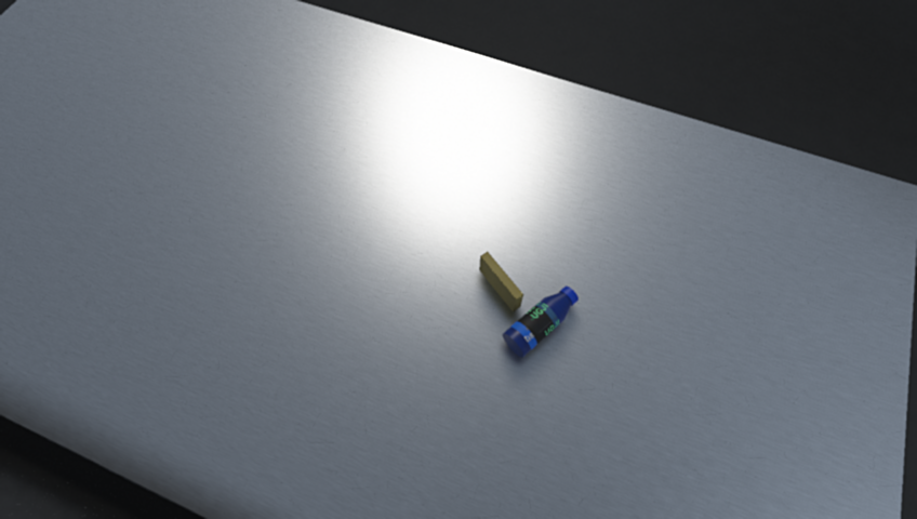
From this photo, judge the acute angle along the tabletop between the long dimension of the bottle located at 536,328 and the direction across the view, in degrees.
approximately 41 degrees
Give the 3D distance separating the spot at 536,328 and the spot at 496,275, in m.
approximately 0.10 m
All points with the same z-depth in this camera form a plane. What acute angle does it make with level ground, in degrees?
approximately 26 degrees
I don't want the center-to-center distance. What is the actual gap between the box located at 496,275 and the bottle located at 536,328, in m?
approximately 0.02 m
